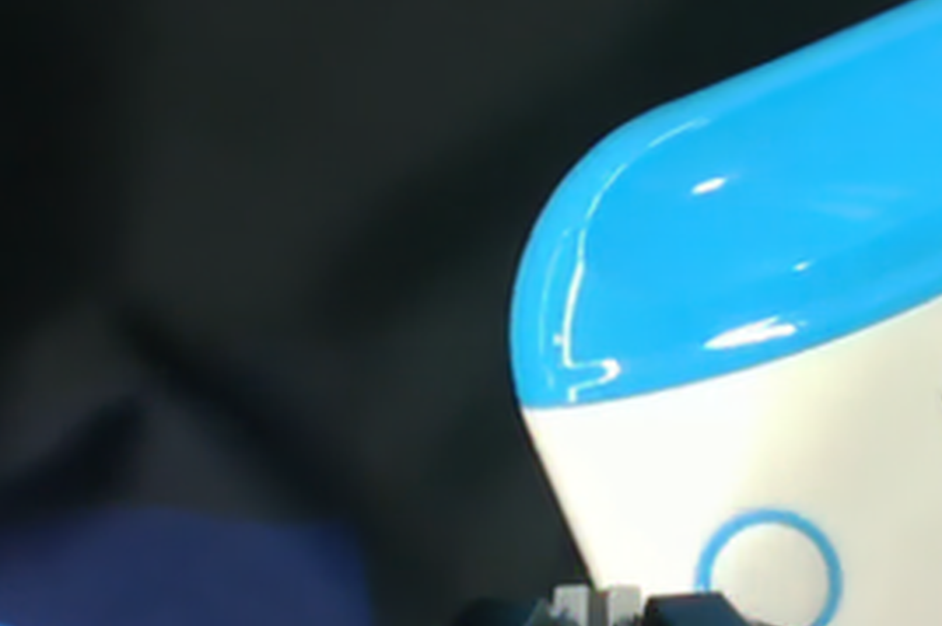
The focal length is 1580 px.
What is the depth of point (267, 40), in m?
0.304
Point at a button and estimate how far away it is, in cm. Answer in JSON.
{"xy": [768, 564], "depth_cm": 28.7}
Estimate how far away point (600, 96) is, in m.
0.315
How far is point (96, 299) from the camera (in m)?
0.296
